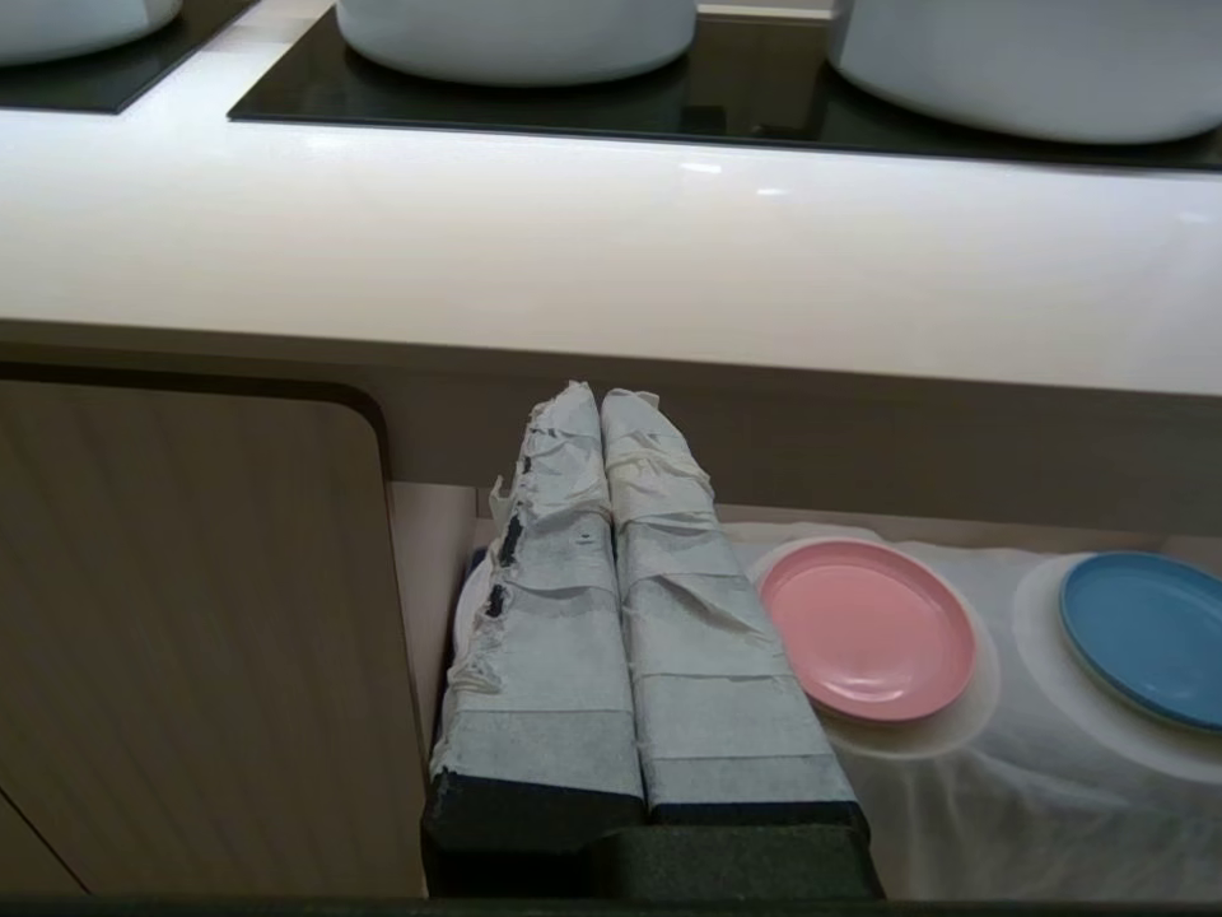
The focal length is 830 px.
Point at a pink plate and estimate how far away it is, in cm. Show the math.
Position in the image: (866, 631)
Opposite edges: (833, 540), (917, 717)
Span in the image = sqrt((917 - 833)^2 + (717 - 540)^2) = 196 px
Actual span: about 19.3 cm
Distance from the camera = focal length * actual span / span in the image = 830 * 19.3 / 196 = 81.7 cm
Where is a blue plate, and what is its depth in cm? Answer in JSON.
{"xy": [1184, 637], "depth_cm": 80.1}
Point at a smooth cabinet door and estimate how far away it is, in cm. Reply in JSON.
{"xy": [46, 624], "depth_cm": 58.9}
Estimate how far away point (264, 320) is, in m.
0.423
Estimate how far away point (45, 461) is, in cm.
47.9
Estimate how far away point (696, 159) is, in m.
0.589
